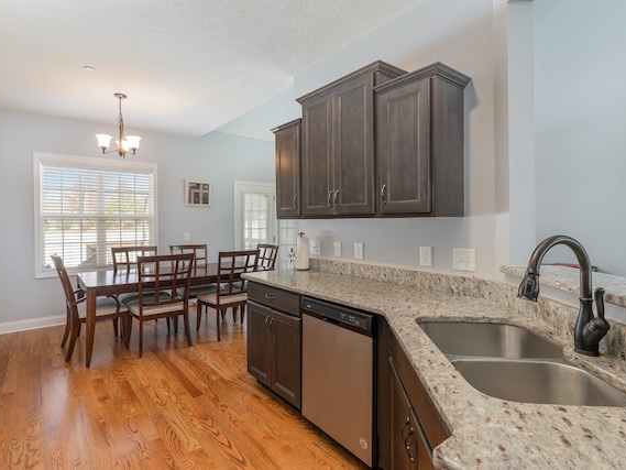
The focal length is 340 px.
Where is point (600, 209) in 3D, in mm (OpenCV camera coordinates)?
(2283, -201, 2780)

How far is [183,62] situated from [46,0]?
3.22ft

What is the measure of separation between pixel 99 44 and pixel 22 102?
1.95 metres

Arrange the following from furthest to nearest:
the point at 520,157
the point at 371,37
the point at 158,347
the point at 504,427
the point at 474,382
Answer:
the point at 158,347
the point at 371,37
the point at 520,157
the point at 474,382
the point at 504,427

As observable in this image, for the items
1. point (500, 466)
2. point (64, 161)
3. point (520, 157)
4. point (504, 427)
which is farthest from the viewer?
point (64, 161)

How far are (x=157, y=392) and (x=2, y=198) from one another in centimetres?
320

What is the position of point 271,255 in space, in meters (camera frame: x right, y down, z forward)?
(-0.53, 0.26, 4.33)

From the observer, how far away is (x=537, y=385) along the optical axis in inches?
45.0

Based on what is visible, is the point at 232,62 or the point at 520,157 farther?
the point at 232,62

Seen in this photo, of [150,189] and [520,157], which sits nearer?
[520,157]

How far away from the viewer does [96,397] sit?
2.48m

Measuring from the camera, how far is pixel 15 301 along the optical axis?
4.01 meters

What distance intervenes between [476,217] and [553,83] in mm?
1940

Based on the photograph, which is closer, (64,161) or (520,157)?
(520,157)

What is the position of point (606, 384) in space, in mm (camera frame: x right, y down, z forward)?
(798, 407, 951)

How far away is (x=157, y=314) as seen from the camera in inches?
132

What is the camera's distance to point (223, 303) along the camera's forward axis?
3.75 metres

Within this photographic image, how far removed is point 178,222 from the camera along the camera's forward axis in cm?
516

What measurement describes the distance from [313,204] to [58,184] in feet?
12.1

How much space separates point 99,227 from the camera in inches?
178

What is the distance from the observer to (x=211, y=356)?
10.7ft

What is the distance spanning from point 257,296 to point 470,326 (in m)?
1.46

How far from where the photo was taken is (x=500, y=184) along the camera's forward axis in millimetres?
1803
